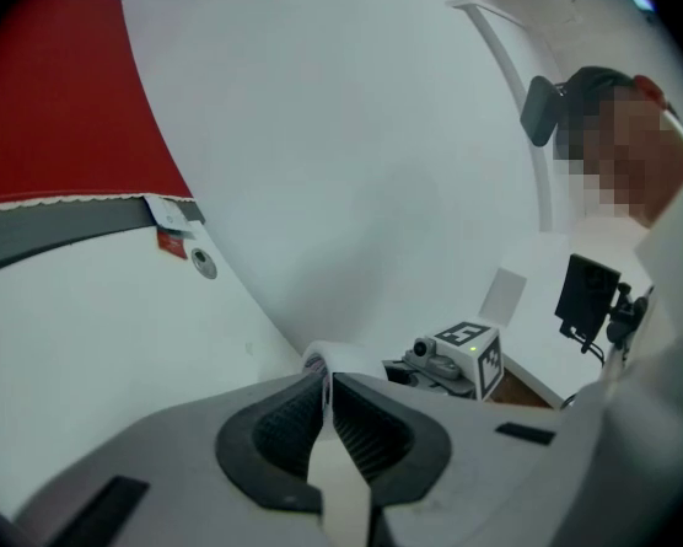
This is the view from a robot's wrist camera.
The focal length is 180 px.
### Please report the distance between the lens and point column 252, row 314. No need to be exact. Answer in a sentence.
It's roughly 42 cm from the lens.

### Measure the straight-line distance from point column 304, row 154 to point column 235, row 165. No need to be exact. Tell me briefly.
About 18 cm apart.

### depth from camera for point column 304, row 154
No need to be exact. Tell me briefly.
42 cm, roughly.

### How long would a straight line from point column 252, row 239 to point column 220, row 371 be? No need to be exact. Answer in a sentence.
The distance is about 32 cm.

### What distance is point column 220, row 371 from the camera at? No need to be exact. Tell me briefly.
About 23 cm.

